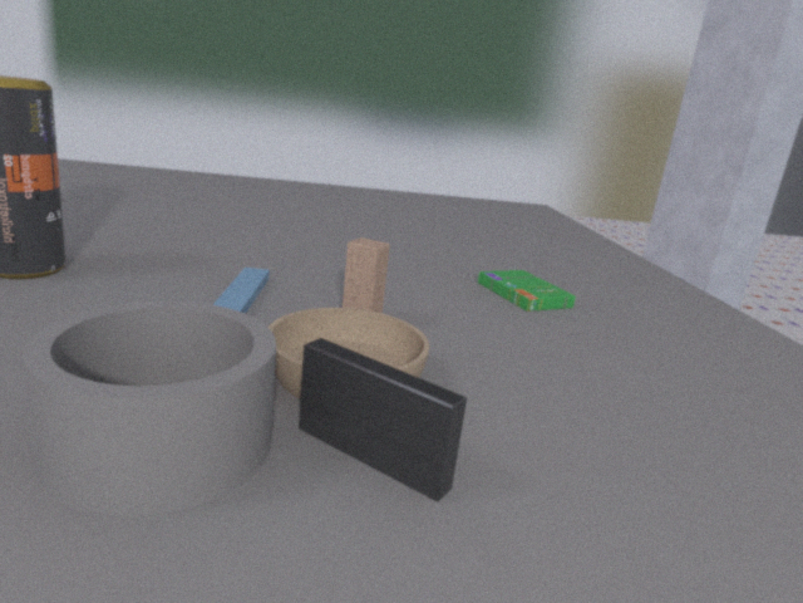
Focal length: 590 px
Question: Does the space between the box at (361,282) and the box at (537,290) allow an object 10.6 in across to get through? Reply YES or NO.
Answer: NO

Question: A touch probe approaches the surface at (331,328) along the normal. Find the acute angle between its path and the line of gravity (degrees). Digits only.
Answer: 73

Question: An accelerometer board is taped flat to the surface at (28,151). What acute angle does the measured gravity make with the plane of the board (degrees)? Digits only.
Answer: 0

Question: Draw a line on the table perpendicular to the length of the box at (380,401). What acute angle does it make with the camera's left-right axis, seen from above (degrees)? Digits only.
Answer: 58

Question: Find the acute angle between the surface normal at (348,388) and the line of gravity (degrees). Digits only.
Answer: 90

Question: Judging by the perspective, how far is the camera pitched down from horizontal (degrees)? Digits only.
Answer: 19

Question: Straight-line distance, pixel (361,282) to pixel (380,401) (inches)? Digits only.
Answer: 6.2

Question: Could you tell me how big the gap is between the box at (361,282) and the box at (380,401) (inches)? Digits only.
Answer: 4.8

